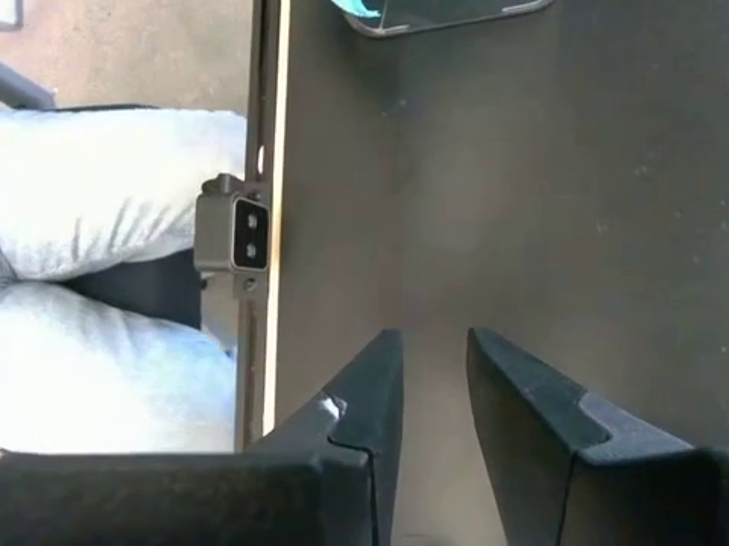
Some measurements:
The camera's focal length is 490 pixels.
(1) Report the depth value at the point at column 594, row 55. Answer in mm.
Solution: 302 millimeters.
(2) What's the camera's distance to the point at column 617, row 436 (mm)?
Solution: About 60 millimeters from the camera.
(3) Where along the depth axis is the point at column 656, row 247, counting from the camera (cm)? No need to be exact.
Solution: Roughly 29 centimeters from the viewpoint.
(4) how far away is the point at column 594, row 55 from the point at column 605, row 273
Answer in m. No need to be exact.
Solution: Roughly 0.14 meters in a straight line.
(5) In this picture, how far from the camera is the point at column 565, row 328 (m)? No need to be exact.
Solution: I'd say 0.30 meters.
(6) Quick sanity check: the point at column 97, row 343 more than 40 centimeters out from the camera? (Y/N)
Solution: Y
